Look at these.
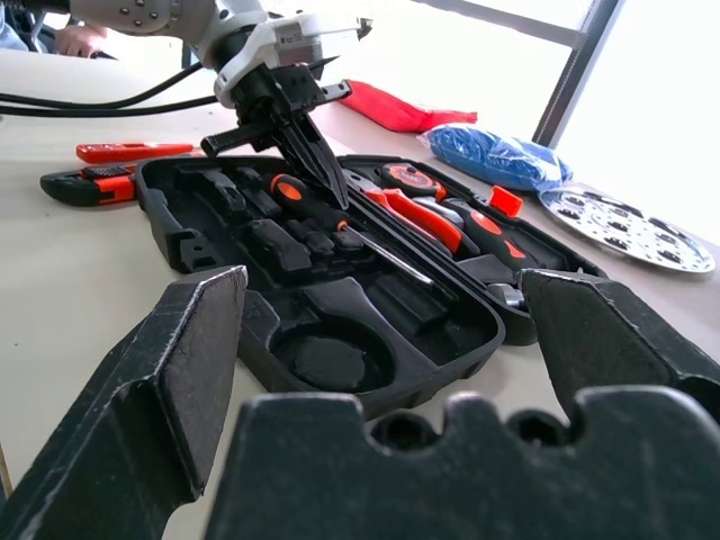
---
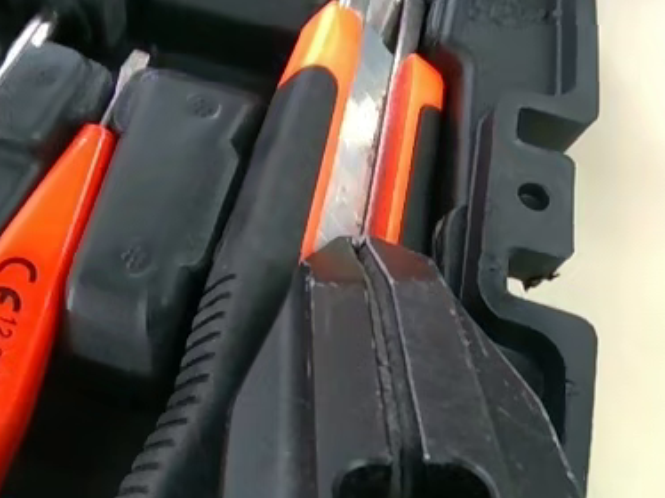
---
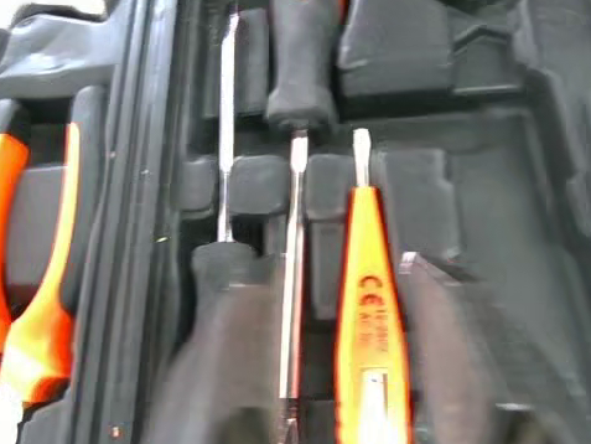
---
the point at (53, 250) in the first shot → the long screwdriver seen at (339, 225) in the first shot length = 17.0 cm
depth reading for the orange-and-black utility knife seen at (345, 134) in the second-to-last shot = 10.9 cm
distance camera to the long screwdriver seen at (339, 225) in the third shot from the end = 30.6 cm
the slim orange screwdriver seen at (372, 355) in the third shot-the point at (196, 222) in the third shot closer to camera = the slim orange screwdriver seen at (372, 355) in the third shot
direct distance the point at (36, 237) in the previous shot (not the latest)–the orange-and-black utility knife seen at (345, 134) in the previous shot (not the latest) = 4.8 cm
